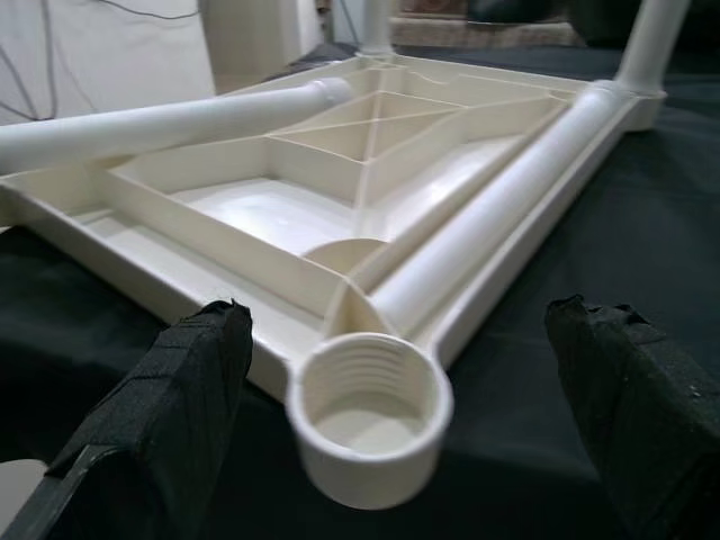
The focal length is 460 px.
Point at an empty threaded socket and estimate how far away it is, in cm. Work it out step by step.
Pixel: (370, 411)
Edges: (336, 500), (392, 335)
Size in the image = √((392 − 336)² + (500 − 335)²) = 174 px
True size ≈ 5.8 cm
Depth = focal length × true size / size in the image = 460 × 5.8 / 174 = 15.3 cm
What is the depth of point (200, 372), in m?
0.076
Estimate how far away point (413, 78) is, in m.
0.599
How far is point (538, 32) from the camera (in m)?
1.114
